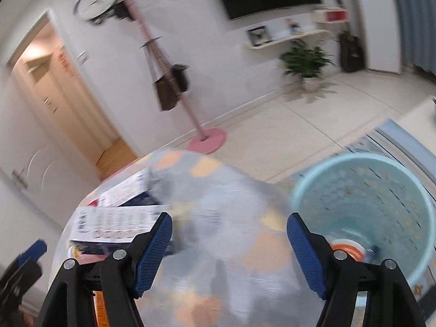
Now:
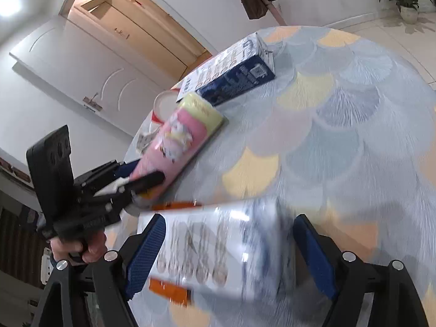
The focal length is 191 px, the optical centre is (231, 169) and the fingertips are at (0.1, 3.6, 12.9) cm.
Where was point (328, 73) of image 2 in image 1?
[191, 201]
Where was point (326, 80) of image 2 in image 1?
[189, 208]
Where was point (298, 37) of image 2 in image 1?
[179, 165]
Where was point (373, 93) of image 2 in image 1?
[219, 216]
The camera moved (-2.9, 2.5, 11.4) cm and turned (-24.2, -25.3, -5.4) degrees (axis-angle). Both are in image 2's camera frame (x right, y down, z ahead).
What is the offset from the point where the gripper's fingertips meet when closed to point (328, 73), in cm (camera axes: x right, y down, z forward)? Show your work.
In image 1: (191, 201)
Lens distortion: too large to triangulate
Estimated depth ~ 15.4 cm
Right of the camera ~ 9.6 cm
Down from the camera ~ -9.5 cm
From the fingertips = (right, down, depth) - fingertips = (9.6, -9.5, 15.4) - (0.1, 3.6, 12.9) = (9.5, -13.1, 2.5) cm
Between the fingers? no
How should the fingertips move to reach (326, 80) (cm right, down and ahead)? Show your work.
In image 1: (189, 208)
Lens distortion: too large to triangulate
Estimated depth ~ 15.2 cm
Right of the camera ~ 9.1 cm
Down from the camera ~ -8.5 cm
From the fingertips = (right, down, depth) - fingertips = (9.1, -8.5, 15.2) - (0.1, 3.6, 12.9) = (9.0, -12.1, 2.3) cm
Between the fingers? no
